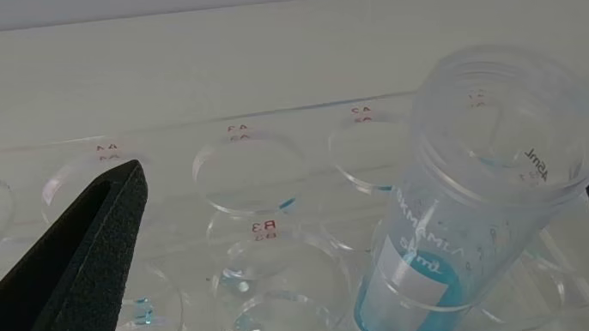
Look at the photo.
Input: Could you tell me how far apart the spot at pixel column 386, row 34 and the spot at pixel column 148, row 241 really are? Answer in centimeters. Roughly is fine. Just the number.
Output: 19
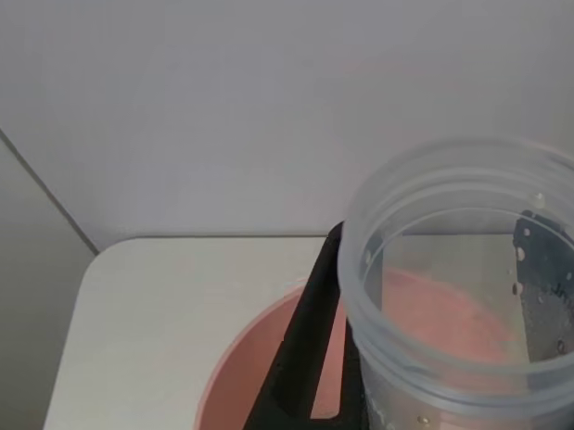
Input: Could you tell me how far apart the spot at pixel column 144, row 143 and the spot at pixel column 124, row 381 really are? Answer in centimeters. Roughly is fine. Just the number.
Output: 14
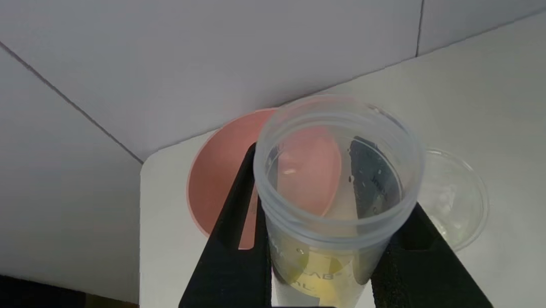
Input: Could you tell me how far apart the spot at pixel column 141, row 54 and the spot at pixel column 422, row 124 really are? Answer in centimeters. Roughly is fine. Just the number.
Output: 31
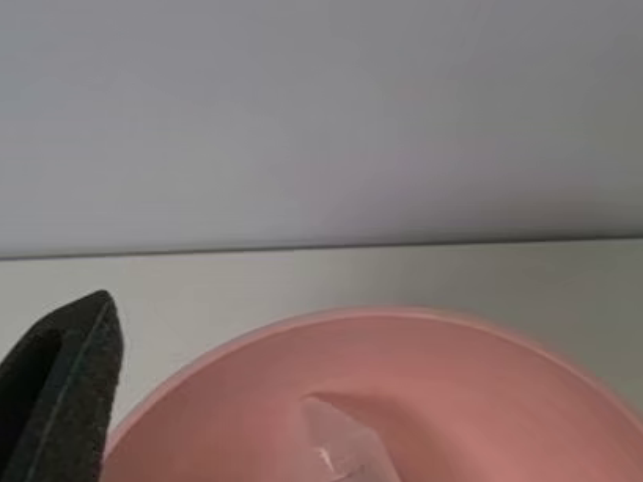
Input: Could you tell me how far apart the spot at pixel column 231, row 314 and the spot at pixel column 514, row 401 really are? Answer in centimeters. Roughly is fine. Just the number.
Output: 11
